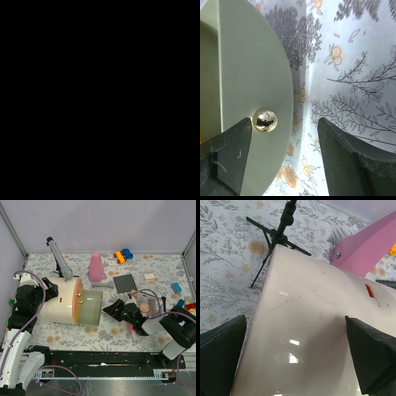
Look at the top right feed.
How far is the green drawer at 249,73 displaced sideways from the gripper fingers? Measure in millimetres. left 29
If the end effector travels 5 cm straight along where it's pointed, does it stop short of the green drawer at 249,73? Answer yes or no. no
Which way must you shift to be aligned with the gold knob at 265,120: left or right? left
